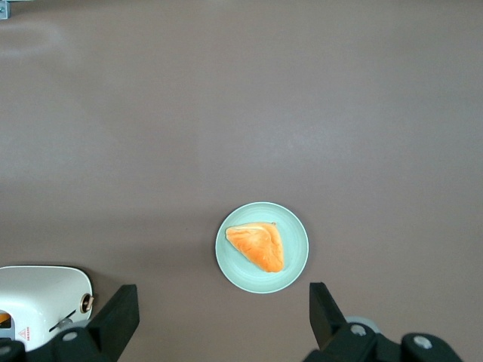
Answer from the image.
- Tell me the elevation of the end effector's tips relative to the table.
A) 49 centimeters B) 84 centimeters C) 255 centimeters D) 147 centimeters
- A) 49 centimeters
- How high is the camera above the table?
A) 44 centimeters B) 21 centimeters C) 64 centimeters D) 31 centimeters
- C) 64 centimeters
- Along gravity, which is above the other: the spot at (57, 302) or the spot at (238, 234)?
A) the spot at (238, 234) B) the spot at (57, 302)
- B) the spot at (57, 302)
